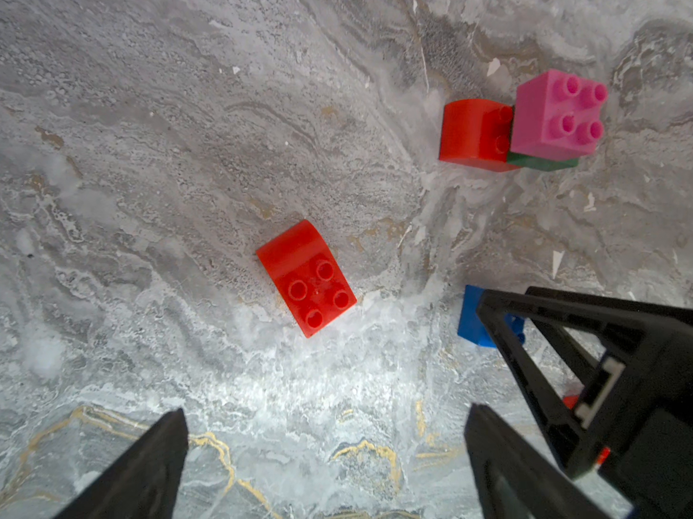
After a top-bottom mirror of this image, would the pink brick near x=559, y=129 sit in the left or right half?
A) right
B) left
A) right
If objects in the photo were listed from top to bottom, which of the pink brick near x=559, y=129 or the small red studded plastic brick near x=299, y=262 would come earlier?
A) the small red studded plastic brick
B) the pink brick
B) the pink brick
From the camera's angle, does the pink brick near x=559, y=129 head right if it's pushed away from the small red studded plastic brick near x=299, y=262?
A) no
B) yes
B) yes
